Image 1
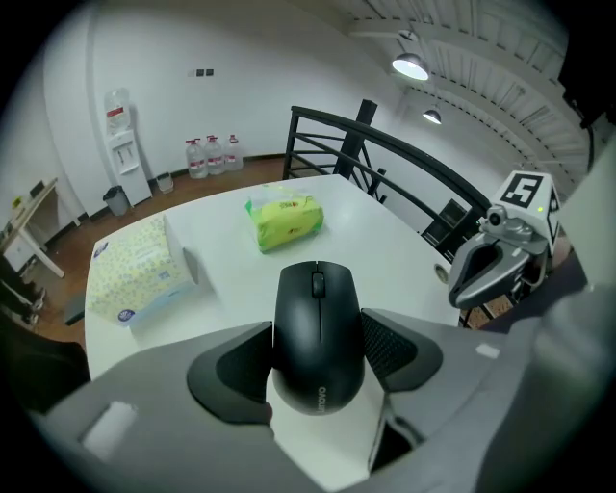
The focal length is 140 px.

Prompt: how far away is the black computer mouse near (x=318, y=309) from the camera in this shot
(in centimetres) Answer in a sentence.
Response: The range from the camera to the black computer mouse near (x=318, y=309) is 9.2 cm.

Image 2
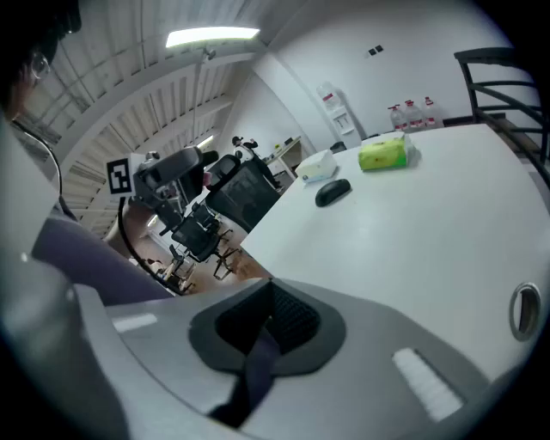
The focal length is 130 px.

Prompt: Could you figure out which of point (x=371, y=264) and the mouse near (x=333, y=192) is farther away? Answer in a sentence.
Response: From the camera's viewpoint, the farther of point (x=371, y=264) and the mouse near (x=333, y=192) is the mouse near (x=333, y=192).

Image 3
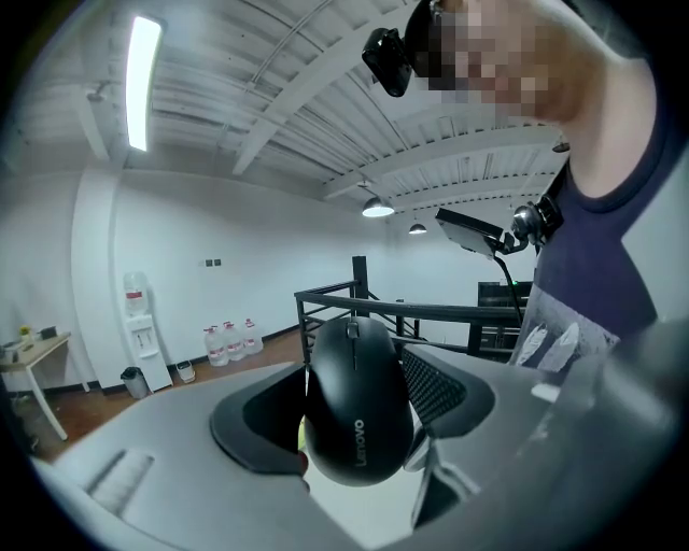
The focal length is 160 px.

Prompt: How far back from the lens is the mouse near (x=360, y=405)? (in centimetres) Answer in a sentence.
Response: From the viewpoint of this photo, the mouse near (x=360, y=405) is 7.8 cm away.

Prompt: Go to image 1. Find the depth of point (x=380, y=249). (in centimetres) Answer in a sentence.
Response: The distance between the camera and point (x=380, y=249) comes out to 33.3 cm.

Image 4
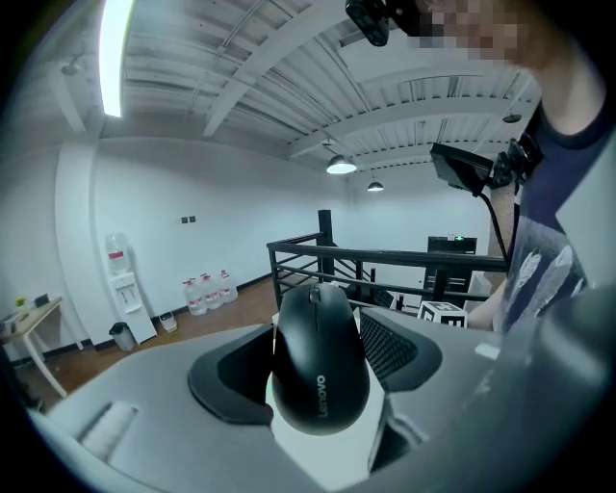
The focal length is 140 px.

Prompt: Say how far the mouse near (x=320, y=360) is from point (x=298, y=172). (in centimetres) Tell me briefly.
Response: Straight-line distance, the mouse near (x=320, y=360) to point (x=298, y=172): 385.1 cm.

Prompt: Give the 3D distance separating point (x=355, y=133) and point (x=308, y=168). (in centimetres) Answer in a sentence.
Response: The vector from point (x=355, y=133) to point (x=308, y=168) has a length of 180.7 cm.

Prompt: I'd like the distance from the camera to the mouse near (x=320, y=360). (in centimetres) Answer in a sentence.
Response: The depth of the mouse near (x=320, y=360) is 7.8 cm.

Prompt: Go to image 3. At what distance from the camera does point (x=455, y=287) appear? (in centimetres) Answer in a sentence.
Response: Looking through the camera, point (x=455, y=287) is about 427.9 cm away.

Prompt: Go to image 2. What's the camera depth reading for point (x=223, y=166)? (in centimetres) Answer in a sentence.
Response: Looking through the camera, point (x=223, y=166) is about 102.6 cm away.

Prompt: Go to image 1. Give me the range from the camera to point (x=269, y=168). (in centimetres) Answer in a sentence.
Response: The camera is separated from point (x=269, y=168) by 214.5 cm.

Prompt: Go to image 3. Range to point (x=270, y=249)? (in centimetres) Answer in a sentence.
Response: Point (x=270, y=249) has a depth from the camera of 252.9 cm.

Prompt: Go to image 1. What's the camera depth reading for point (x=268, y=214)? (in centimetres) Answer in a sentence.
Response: Relative to the camera, point (x=268, y=214) sits at a depth of 23.4 cm.

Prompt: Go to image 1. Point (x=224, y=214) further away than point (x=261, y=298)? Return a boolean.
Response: true

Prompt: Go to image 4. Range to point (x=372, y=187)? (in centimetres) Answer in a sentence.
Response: From where the picture was taken, point (x=372, y=187) is about 417.8 cm away.

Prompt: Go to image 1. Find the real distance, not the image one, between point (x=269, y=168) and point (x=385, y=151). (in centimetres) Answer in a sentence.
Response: A string stretched from point (x=269, y=168) to point (x=385, y=151) would measure 397.7 cm.

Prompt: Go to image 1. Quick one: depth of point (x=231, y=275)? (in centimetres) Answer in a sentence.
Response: The depth of point (x=231, y=275) is 21.0 cm.

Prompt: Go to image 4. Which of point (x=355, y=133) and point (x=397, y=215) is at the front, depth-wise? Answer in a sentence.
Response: Looking at point (x=355, y=133) and point (x=397, y=215), what sits nearer the lens is point (x=355, y=133).

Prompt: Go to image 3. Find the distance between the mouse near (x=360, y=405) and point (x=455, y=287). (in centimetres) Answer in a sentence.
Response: Between the mouse near (x=360, y=405) and point (x=455, y=287), the distance is 528.5 cm.

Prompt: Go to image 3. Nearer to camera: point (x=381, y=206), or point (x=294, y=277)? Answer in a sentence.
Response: Of point (x=381, y=206) and point (x=294, y=277), nearest the camera position is point (x=381, y=206).

